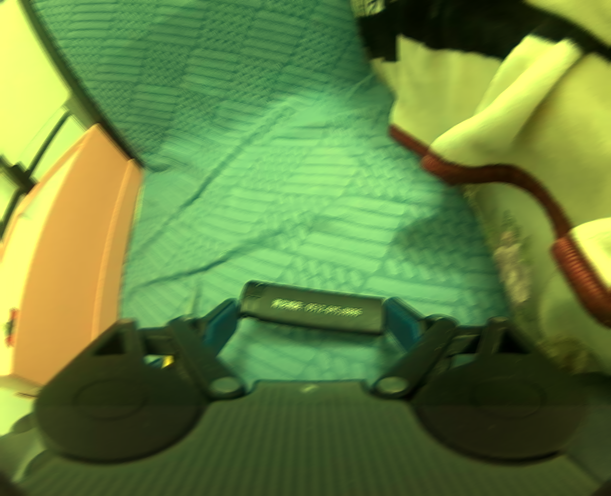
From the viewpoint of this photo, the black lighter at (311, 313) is one hundred thirty-one millimetres away.
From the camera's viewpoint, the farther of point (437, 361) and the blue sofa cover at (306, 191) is the blue sofa cover at (306, 191).
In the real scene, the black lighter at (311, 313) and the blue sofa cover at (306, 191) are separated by one hundred forty-one millimetres, point to point.
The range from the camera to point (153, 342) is seventy-six millimetres.
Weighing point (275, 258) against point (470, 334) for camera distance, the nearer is point (470, 334).
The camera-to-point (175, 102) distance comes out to three hundred sixteen millimetres.
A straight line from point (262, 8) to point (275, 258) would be two hundred seventy-five millimetres long.
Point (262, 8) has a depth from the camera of two hundred forty-two millimetres.
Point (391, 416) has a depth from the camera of forty-seven millimetres.
